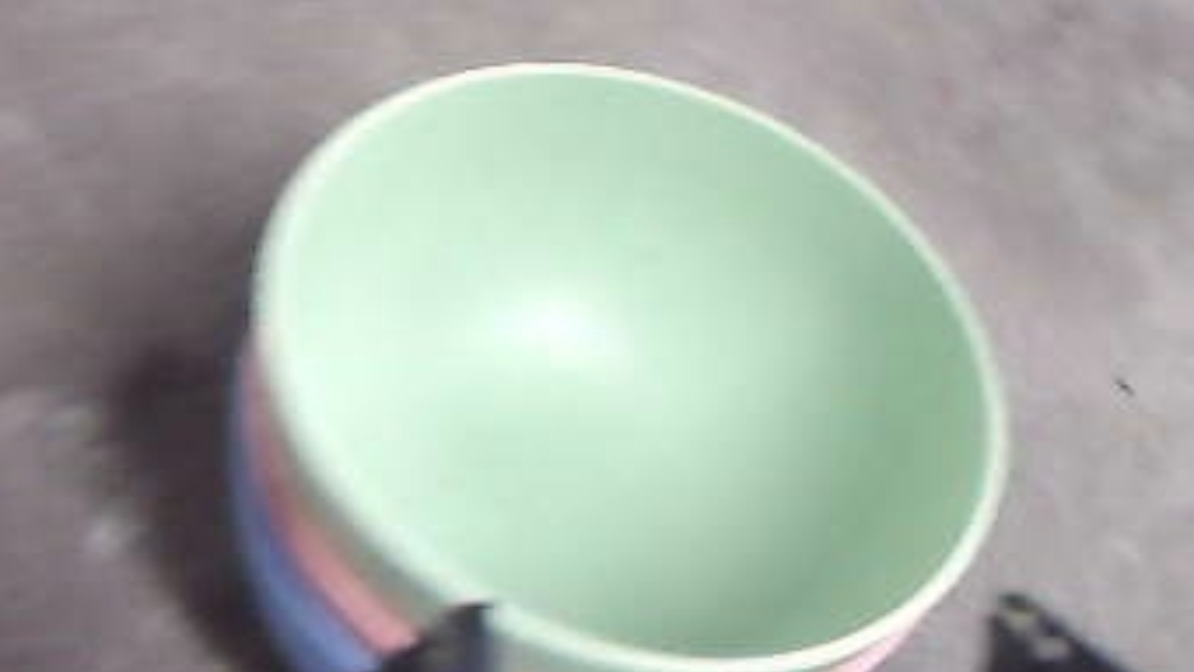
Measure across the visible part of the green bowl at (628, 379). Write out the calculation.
Physical span ≈ 14.7 cm
Opposite edges: (264, 381), (996, 381)
Apparent span = 996 - 264 = 732 px
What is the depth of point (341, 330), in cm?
34.4
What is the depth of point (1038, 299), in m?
0.540
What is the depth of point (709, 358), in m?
0.391
